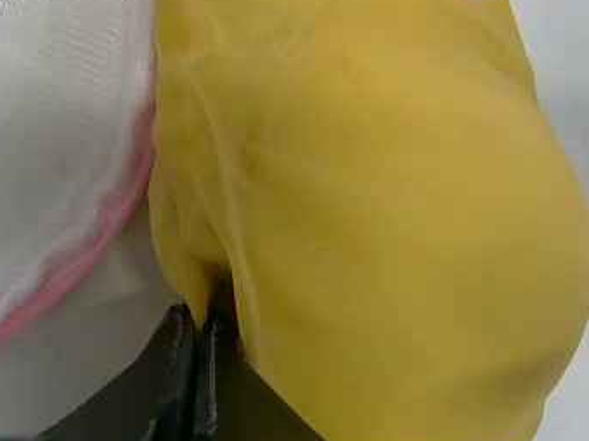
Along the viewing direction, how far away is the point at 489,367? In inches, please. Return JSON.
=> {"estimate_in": 6.0}
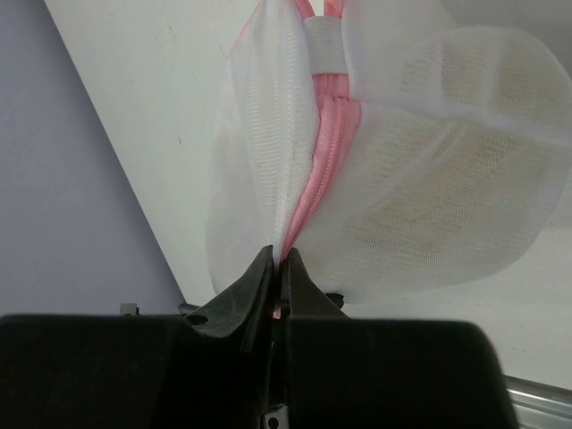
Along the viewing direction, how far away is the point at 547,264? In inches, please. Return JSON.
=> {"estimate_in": 10.5}
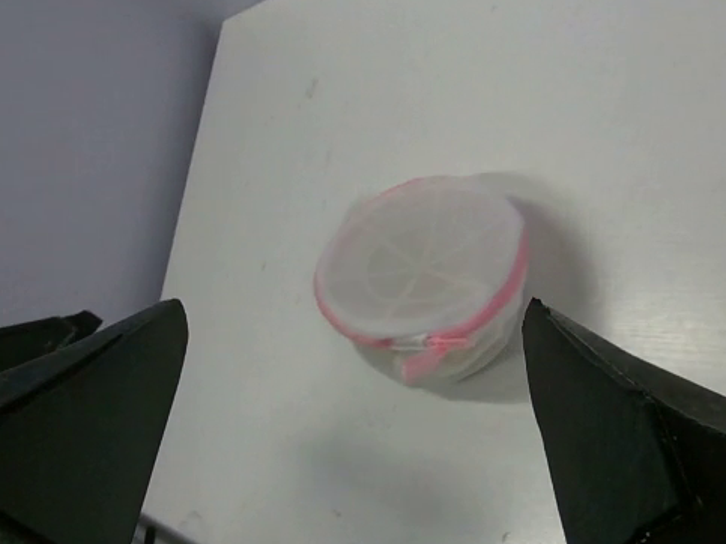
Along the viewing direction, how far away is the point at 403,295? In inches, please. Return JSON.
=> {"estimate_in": 15.5}
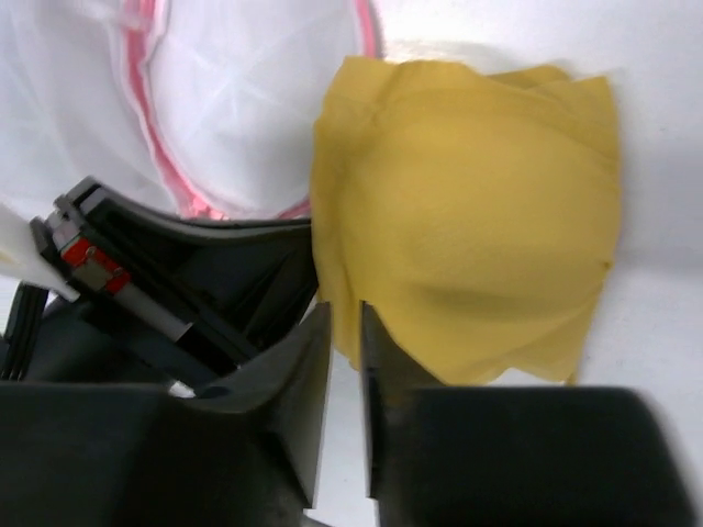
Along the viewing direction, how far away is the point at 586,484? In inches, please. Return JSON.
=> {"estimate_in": 1.2}
